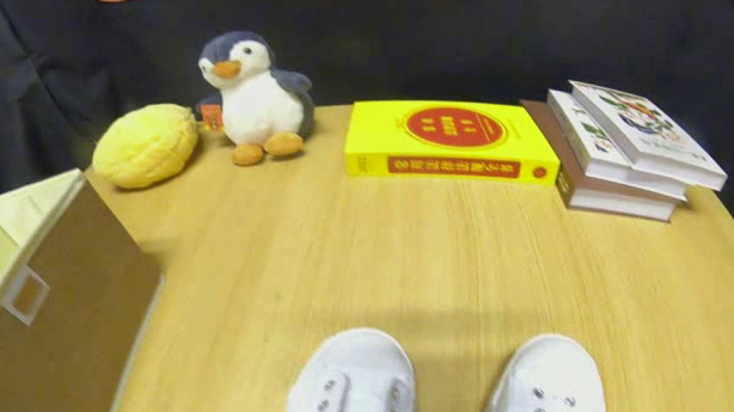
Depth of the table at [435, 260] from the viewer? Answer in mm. 374 mm
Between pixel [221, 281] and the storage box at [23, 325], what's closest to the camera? the storage box at [23, 325]
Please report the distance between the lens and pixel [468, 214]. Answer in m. 0.428 m
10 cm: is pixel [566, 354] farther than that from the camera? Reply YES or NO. YES
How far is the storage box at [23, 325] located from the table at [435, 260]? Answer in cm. 35.7 cm
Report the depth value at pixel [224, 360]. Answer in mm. 290 mm
